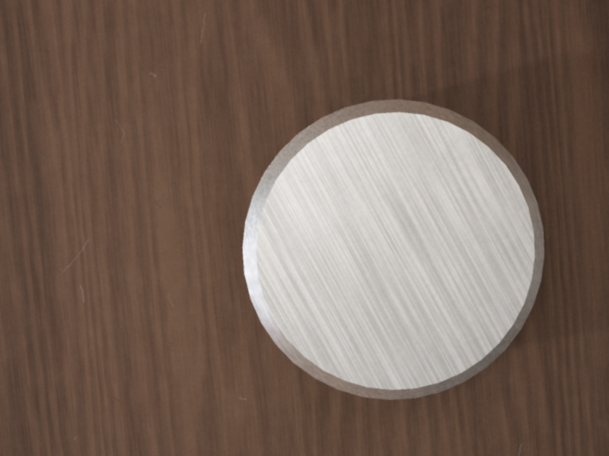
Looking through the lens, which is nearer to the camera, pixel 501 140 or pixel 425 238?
pixel 425 238

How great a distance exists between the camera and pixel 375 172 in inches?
7.63

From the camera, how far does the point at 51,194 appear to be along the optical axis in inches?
9.01

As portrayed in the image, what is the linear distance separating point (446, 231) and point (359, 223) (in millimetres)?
24

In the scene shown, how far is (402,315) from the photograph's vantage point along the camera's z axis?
0.643ft

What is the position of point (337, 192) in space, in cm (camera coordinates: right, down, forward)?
(0.9, -1.0, 19.4)

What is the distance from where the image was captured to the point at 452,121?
0.194 meters

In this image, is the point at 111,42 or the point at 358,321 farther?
the point at 111,42

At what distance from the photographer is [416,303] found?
19.6 cm

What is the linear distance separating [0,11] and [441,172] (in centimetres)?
14.8

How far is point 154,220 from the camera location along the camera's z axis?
22.9 cm

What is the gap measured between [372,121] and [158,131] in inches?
2.92

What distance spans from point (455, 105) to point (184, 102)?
0.286 feet

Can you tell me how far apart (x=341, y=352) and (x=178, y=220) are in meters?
0.071

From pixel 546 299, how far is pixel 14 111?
18.3 cm

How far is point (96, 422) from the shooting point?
0.764 ft

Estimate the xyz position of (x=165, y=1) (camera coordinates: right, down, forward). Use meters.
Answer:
(-0.044, -0.073, 0.226)

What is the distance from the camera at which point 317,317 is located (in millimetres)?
196

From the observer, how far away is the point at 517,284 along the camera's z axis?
0.642 ft

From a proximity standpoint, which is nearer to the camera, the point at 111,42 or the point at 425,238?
the point at 425,238

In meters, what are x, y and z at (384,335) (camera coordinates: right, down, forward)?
(0.022, 0.030, 0.196)
